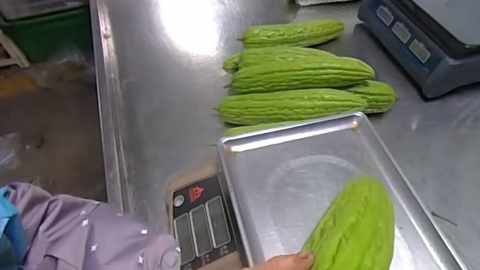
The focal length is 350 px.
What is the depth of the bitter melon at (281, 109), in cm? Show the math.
Edge pixels: (217, 111), (364, 99)
True size ~ 28.2 cm
Size in pixels = sqrt((364 - 217)**2 + (111 - 99)**2) = 147 px
Distance = focal length * true size / size in pixels = 350 * 28.2 / 147 = 67.1 cm
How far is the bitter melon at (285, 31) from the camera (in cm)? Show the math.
Edge pixels: (238, 39), (344, 28)
True size ~ 26.0 cm
Size in pixels = sqrt((344 - 238)**2 + (39 - 28)**2) = 107 px
Distance = focal length * true size / size in pixels = 350 * 26.0 / 107 = 85.0 cm
